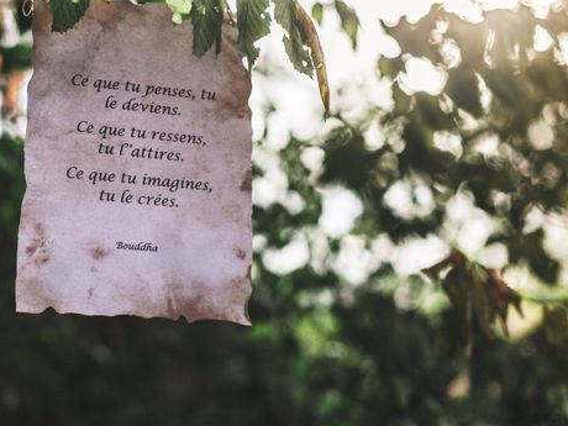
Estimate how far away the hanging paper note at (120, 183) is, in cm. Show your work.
Endpoints: (130, 1), (130, 316)
Actual size ≈ 37.9 cm
Size in pixels = 316 - 1 = 315 px
Focal length ≈ 860 px
Depth = focal length * actual size / size in pixels = 860 * 37.9 / 315 = 103.5 cm
